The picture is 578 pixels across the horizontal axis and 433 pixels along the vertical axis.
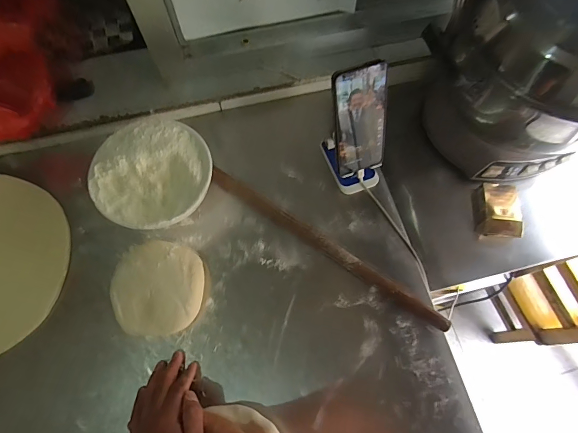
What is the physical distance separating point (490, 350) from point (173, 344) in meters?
1.524

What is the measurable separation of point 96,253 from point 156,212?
0.132 m

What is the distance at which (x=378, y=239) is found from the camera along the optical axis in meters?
0.573

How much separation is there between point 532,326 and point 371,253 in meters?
0.806

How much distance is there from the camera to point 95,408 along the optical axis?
497 mm

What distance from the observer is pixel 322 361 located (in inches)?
20.16

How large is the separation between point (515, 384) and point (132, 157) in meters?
1.746

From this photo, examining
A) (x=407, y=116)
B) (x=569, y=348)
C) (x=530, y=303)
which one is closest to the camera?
(x=407, y=116)

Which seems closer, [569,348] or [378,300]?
[378,300]

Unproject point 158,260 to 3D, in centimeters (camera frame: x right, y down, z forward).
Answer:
(-18.7, 6.3, 51.6)

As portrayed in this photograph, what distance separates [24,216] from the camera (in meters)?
0.606

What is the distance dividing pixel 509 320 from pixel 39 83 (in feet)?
4.505

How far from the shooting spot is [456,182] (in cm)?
68.8

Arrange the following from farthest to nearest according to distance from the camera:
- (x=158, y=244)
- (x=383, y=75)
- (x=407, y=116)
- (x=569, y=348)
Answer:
(x=569, y=348) > (x=407, y=116) > (x=158, y=244) > (x=383, y=75)

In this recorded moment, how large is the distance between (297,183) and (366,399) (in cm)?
34.0

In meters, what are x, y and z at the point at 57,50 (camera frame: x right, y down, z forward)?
(-0.427, -0.307, 0.664)

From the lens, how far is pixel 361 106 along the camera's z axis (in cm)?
49.8

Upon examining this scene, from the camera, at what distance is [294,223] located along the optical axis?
1.840 feet

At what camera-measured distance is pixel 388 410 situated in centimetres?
48.3

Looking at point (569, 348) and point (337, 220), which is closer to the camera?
point (337, 220)

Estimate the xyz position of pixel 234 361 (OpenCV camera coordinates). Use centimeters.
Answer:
(-7.8, 20.8, 51.5)

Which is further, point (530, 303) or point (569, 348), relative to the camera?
point (569, 348)

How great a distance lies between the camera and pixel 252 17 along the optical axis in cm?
59.2
